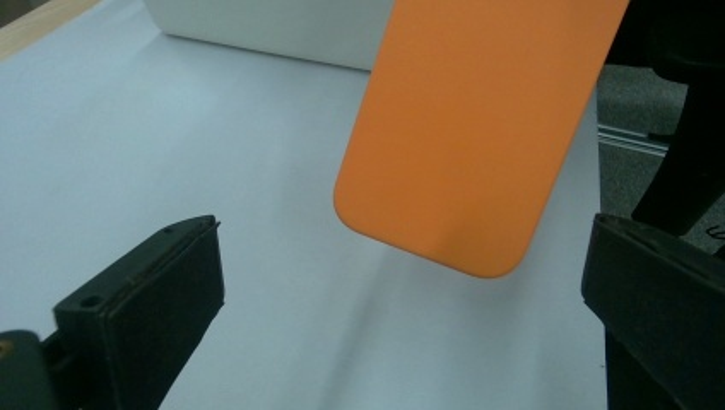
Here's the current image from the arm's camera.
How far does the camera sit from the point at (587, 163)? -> 25.9 cm.
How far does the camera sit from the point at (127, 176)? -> 25.3 cm.
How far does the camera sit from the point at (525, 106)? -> 12.7 cm.
